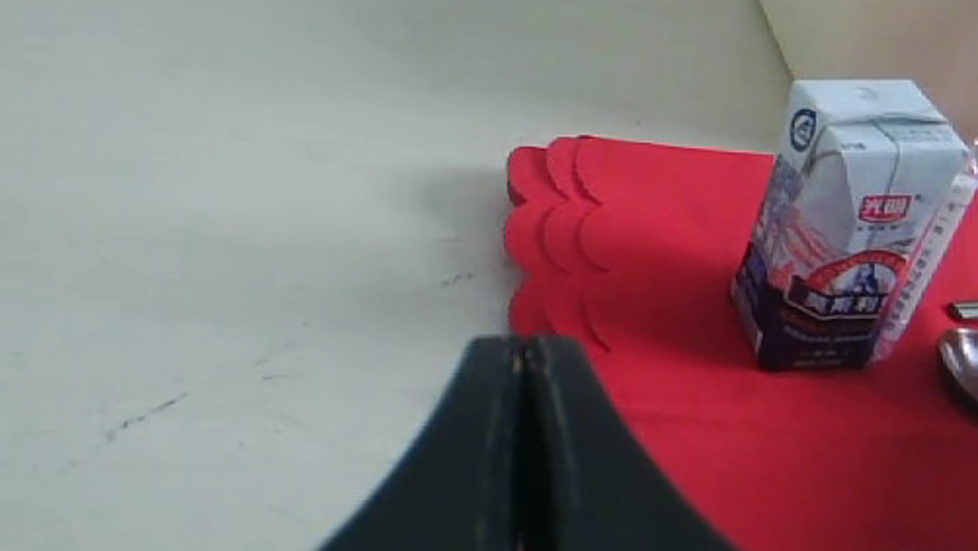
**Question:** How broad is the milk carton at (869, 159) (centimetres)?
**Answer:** 5.3 centimetres.

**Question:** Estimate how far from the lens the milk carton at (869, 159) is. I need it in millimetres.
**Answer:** 291 millimetres.

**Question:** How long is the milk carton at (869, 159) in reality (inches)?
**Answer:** 4.2 inches.

